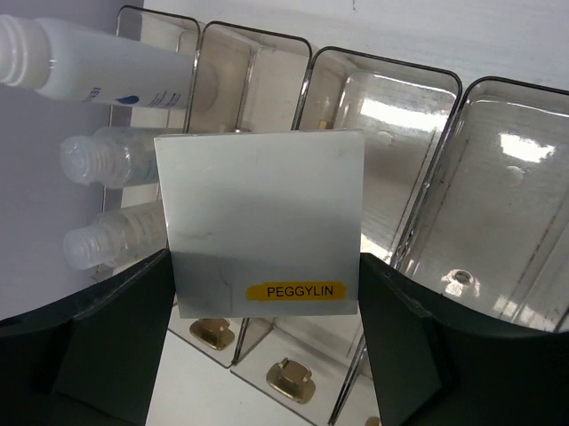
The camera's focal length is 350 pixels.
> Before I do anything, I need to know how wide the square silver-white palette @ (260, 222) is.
The square silver-white palette @ (260, 222): about 7.0 cm.
